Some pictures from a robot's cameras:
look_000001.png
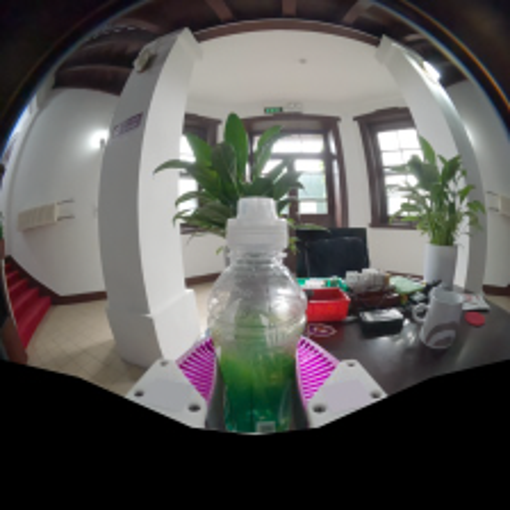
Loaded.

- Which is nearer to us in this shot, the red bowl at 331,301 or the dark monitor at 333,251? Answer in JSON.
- {"value": "red bowl"}
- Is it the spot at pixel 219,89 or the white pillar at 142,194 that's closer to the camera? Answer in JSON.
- {"value": "white pillar at 142,194"}
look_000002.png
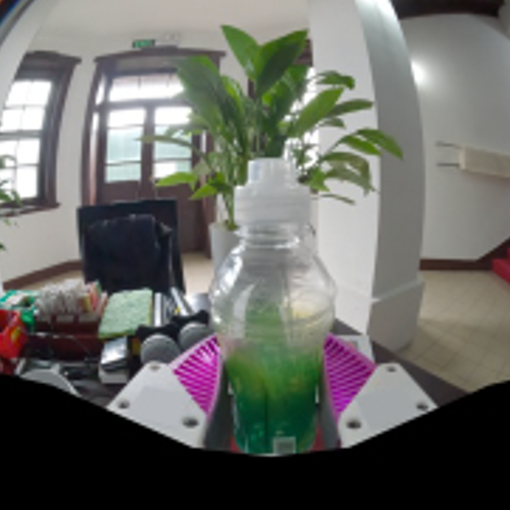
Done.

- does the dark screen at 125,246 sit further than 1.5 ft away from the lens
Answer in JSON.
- {"value": true}
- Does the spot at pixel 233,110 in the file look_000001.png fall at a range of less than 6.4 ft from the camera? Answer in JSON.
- {"value": false}
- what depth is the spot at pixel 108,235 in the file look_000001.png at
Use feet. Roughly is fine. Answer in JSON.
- {"value_ft": 3}
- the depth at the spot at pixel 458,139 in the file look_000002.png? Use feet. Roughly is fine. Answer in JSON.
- {"value_ft": 6}
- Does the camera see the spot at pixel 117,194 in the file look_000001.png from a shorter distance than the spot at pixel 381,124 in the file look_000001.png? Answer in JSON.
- {"value": true}
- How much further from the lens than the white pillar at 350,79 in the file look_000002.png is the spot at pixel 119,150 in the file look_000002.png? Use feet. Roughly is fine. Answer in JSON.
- {"value_ft": 8}
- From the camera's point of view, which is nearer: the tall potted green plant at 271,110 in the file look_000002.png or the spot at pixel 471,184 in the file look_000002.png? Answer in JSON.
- {"value": "tall potted green plant at 271,110 in the file look_000002.png"}
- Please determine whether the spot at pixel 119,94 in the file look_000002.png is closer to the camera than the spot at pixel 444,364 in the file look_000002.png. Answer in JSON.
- {"value": false}
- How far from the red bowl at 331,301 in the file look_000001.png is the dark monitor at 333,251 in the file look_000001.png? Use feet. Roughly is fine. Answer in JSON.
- {"value_ft": 2}
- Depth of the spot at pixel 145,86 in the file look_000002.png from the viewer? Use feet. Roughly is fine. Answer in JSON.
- {"value_ft": 9}
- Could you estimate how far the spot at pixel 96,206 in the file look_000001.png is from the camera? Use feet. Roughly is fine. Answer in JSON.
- {"value_ft": 7}
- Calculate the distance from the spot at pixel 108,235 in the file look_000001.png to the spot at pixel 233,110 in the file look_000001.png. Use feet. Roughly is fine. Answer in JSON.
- {"value_ft": 11}
